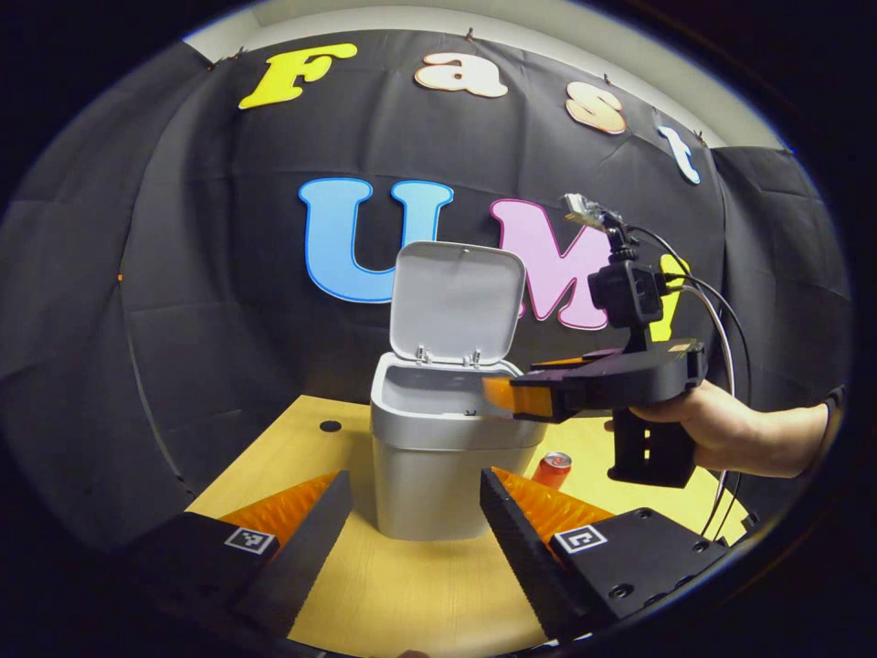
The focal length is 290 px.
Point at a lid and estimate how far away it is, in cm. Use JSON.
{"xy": [456, 280], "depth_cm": 42.0}
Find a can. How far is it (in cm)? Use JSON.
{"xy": [553, 469], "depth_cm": 43.8}
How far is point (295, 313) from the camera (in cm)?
66.0
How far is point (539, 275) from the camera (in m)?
0.61
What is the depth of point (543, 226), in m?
0.56
